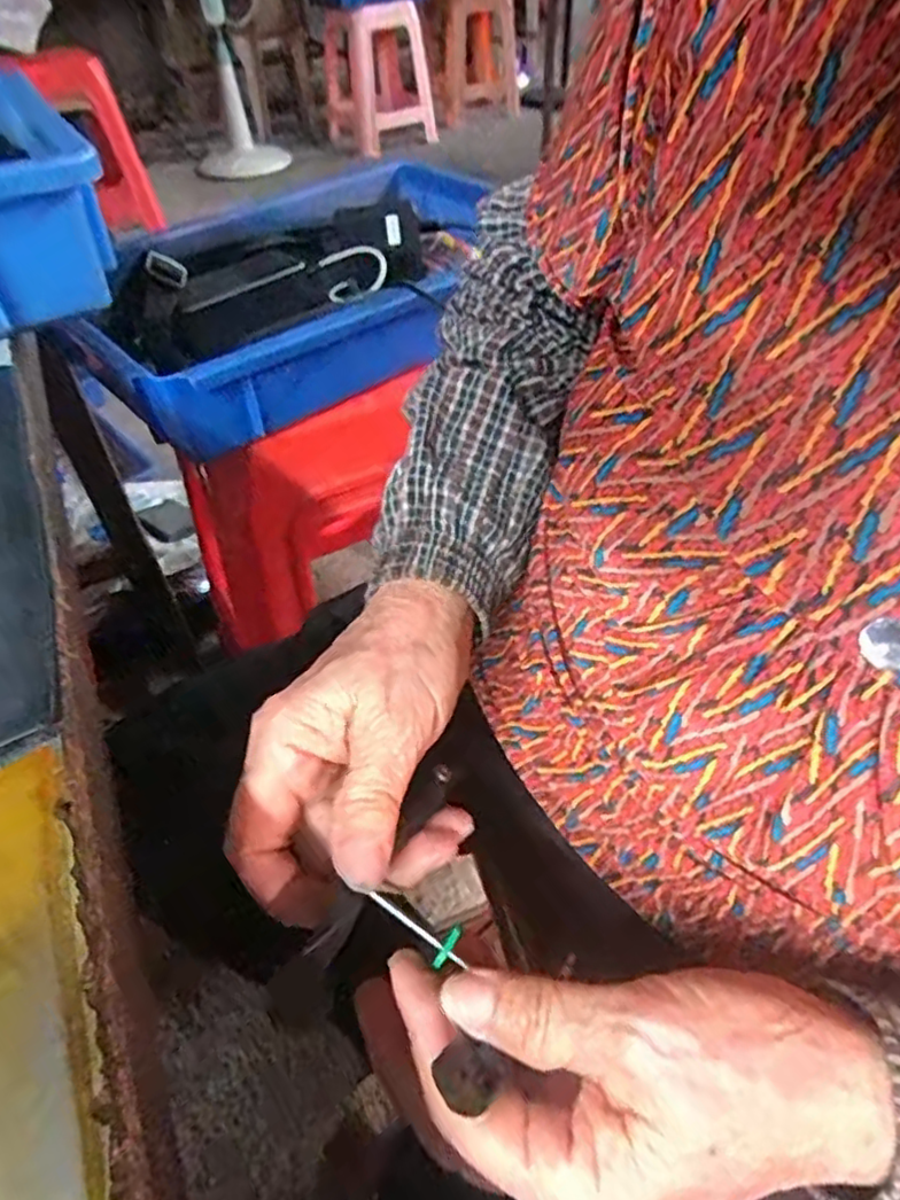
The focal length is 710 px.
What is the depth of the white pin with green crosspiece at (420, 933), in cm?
22.8
